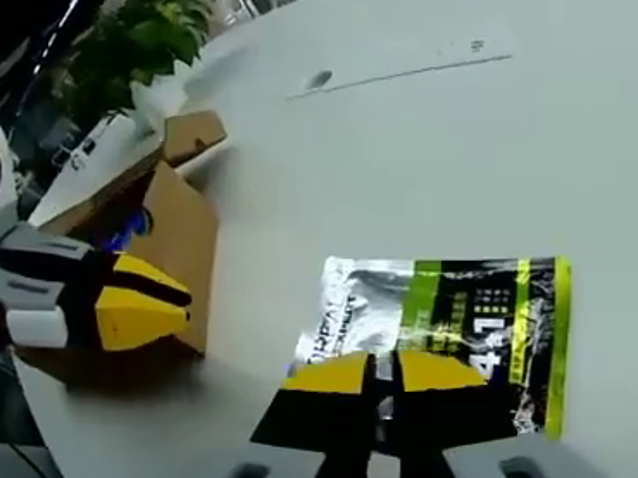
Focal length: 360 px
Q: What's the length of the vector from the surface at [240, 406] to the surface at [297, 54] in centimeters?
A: about 54.2 cm
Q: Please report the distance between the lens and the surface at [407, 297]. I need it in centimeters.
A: about 21.0 cm
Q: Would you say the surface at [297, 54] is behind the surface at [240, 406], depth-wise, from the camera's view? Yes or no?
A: yes
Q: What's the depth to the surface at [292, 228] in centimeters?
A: about 30.3 cm
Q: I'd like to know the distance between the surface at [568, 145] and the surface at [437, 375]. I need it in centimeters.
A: about 21.0 cm
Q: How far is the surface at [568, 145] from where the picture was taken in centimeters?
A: about 20.5 cm
